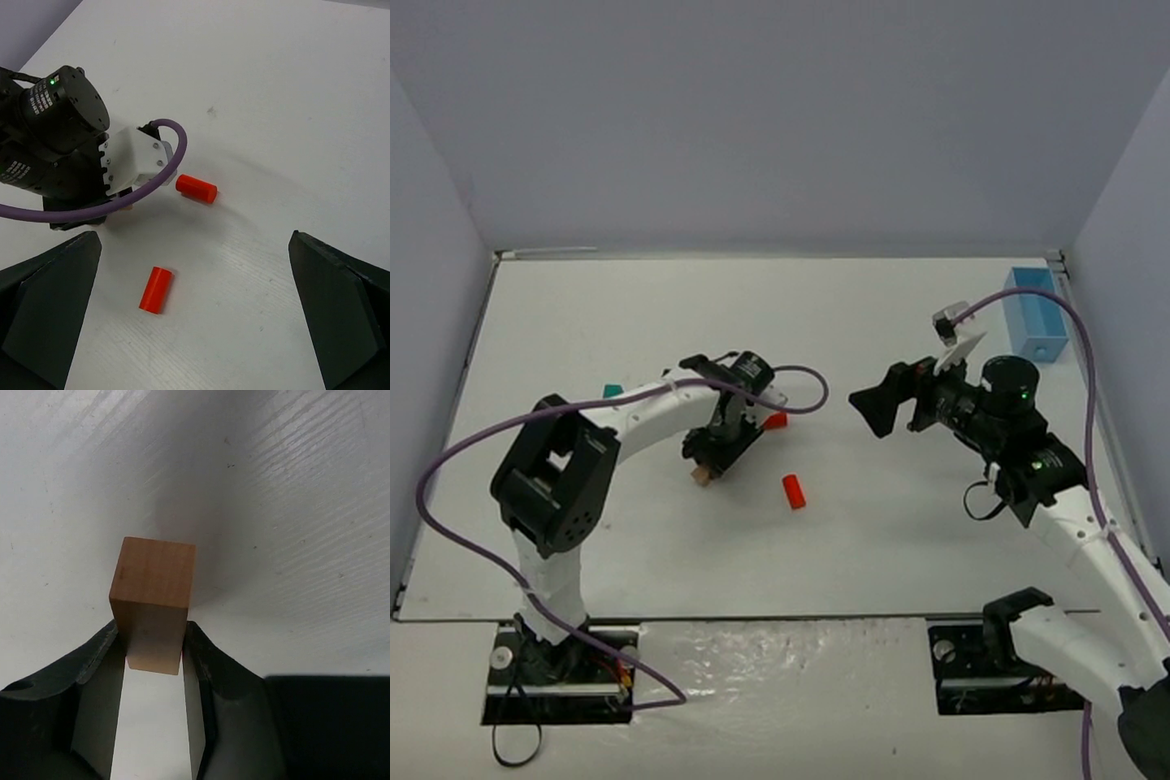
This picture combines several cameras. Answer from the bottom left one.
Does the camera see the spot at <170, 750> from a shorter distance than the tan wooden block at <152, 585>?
no
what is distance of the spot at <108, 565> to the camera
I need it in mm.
about 142 mm
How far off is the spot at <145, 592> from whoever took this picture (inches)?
about 4 in
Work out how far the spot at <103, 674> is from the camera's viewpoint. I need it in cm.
about 11 cm
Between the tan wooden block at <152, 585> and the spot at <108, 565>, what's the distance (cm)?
about 5 cm
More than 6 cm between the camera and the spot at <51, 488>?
yes
